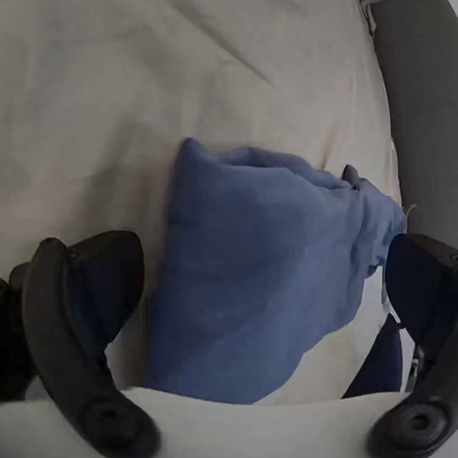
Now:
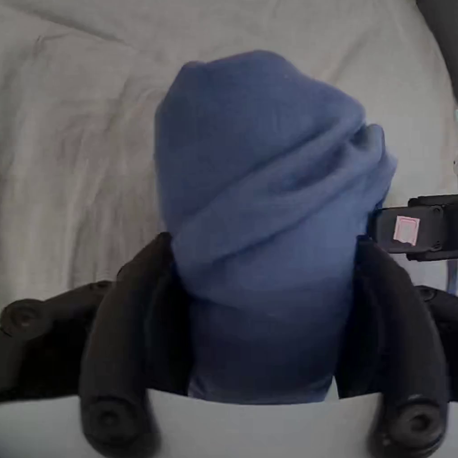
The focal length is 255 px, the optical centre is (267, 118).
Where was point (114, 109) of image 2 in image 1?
[267, 142]
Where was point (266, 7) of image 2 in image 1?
[315, 58]
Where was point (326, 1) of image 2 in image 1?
[336, 50]
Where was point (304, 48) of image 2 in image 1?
[331, 94]
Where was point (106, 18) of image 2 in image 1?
[252, 57]
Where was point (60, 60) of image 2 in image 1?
[232, 93]
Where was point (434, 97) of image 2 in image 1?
[381, 131]
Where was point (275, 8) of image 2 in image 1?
[319, 58]
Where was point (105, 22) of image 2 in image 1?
[252, 61]
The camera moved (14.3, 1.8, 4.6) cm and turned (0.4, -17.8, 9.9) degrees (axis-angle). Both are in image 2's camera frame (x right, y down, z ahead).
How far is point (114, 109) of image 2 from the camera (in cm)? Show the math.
Same point in image 1: (267, 142)
Lens distortion: too large to triangulate
Estimated depth ≈ 12.6 cm
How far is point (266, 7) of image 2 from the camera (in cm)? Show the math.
Same point in image 1: (315, 58)
Lens distortion: too large to triangulate
Estimated depth ≈ 24.0 cm
